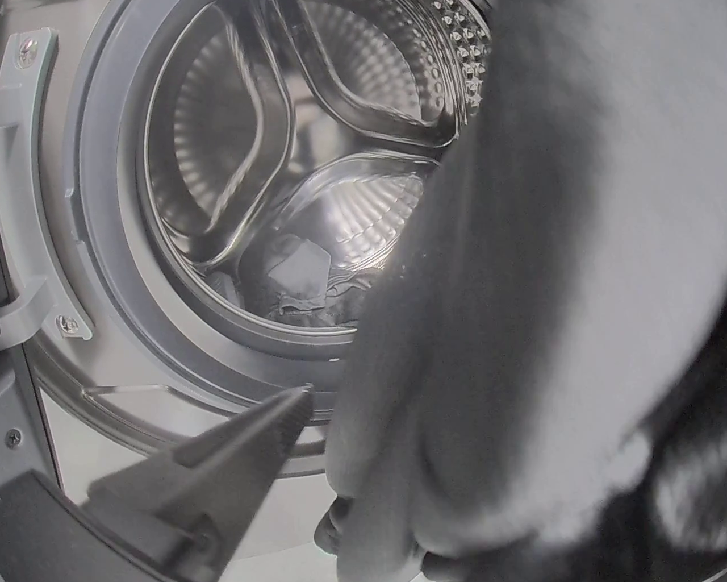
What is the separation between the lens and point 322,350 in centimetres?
26.0

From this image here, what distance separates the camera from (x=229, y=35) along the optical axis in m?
0.267

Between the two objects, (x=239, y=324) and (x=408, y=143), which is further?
(x=408, y=143)

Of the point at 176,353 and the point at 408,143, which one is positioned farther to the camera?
the point at 408,143

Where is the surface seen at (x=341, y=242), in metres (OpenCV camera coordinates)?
(-0.038, -0.079, 0.493)

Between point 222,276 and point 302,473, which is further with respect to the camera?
point 222,276

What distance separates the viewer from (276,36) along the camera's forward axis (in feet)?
0.905

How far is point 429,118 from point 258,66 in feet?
0.907

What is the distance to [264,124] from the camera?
32.8 centimetres

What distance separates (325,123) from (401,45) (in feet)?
0.579

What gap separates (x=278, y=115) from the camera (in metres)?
0.323

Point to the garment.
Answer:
(613,258)

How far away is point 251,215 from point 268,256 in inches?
2.53

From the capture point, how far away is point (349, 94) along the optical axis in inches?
13.47

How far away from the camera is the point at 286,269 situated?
1.197ft

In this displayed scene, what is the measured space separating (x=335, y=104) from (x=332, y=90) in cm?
1.9

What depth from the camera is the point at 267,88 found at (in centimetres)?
30.5

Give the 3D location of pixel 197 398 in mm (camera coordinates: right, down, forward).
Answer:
(-98, 64, 166)
